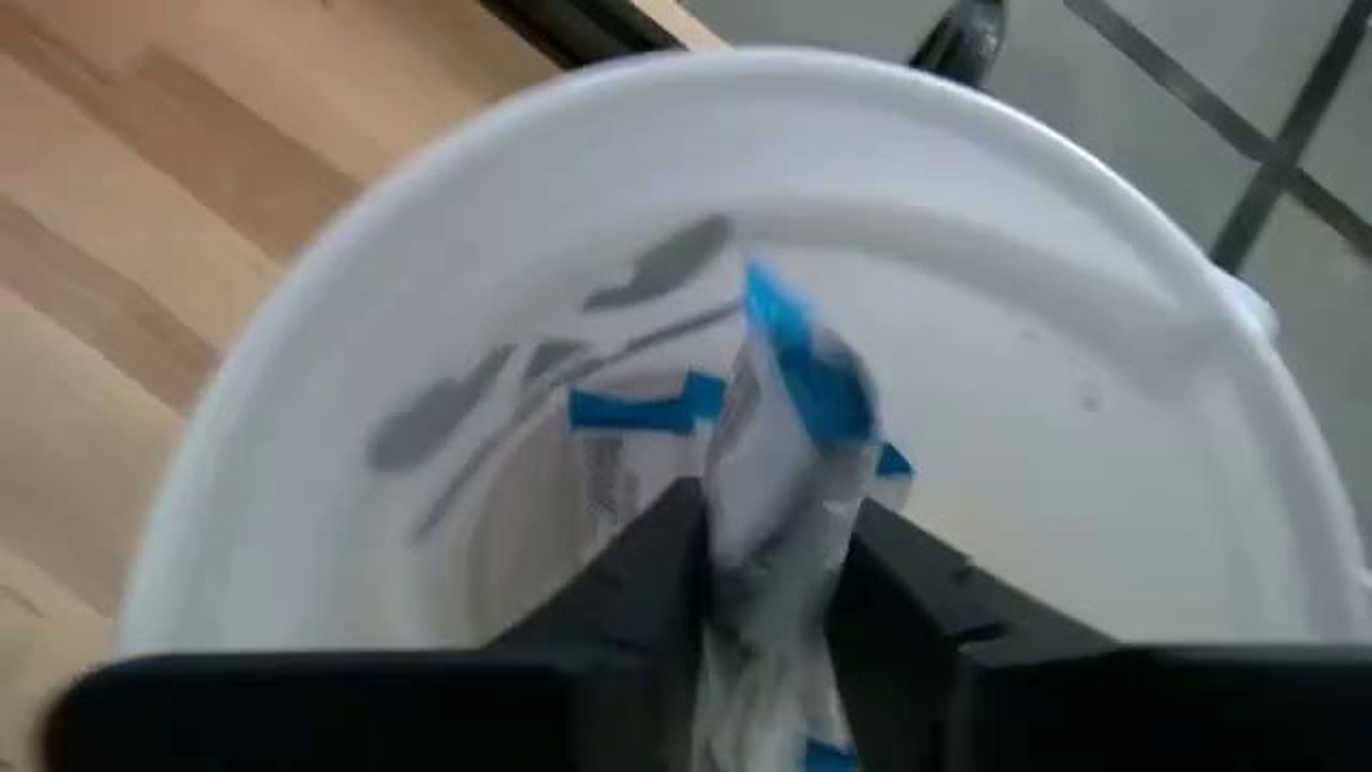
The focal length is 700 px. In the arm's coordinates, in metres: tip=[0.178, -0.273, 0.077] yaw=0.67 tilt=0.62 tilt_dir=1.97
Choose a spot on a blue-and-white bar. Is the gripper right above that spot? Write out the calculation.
Blue-and-white bar: pixel (783, 462)
Spot straight below the gripper: (767, 504)
Error right in the image ≈ -0.008 m, ignoring height (the point only appears right of the landing spot because of the viewpoint)
Error up in the image ≈ 0.003 m
Image right, in the arm's axes = (cos(yaw), sin(yaw)) = (cos(0.67), sin(0.67)) = (0.784, 0.621)
Image up, in the arm's axes = (-sin(yaw), cos(yaw)) = (-0.621, 0.784)
Move = error right × image right + error up × image up = -0.008 × (0.784, 0.621) + 0.003 × (-0.621, 0.784) = (-0.008, -0.003) m
Goal = tip + move = (0.178, -0.273) + (-0.008, -0.003) = (0.170, -0.276) m
Length of the move = √((-0.008)² + (-0.003)²) = 0.009 m
Lined up (within 0.02 m)? 0.009 < 0.02, so yes
